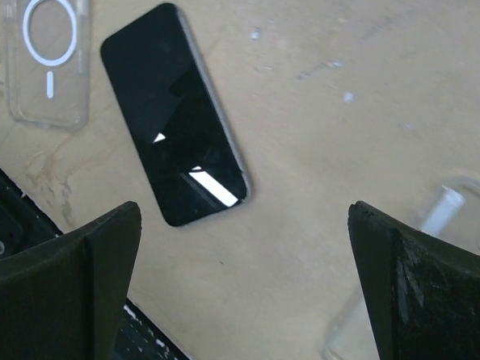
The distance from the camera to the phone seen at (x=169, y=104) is 24.1 cm.
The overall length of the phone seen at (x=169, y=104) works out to 14.3 cm.
